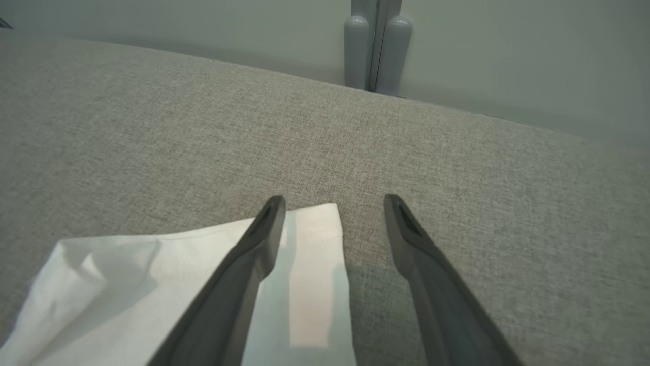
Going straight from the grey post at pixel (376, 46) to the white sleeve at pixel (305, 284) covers 35.3 centimeters.
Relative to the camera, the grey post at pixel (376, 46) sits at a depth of 35.3 centimeters.
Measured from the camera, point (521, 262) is 10.3 centimeters away.
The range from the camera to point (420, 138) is 13.7 centimeters.
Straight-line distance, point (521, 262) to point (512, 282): 1.0 centimeters.
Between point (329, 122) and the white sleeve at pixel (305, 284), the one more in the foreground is the white sleeve at pixel (305, 284).
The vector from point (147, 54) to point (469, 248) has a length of 24.4 centimeters.
